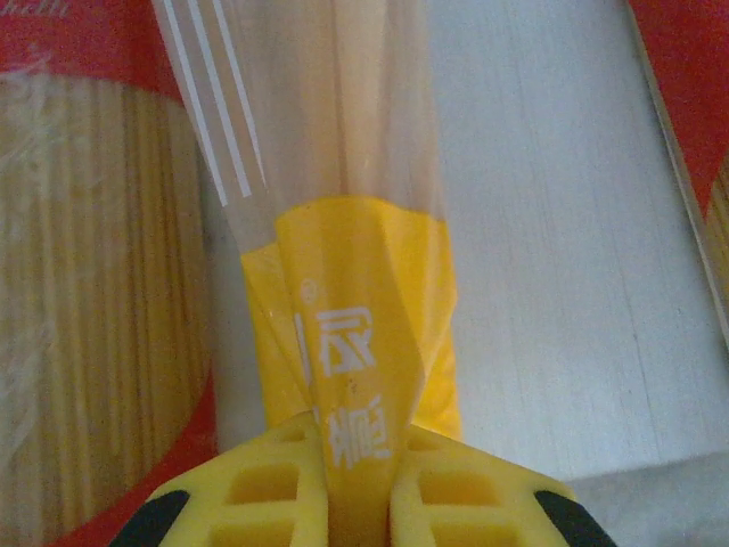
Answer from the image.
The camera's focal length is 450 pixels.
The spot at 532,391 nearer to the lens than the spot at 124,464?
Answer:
No.
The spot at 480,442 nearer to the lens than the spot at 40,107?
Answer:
No.
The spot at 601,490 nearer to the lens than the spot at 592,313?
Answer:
No.
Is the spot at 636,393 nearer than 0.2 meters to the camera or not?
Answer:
Yes.
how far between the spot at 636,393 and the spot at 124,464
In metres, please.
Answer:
0.150
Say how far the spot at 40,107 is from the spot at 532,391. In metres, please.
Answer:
0.158
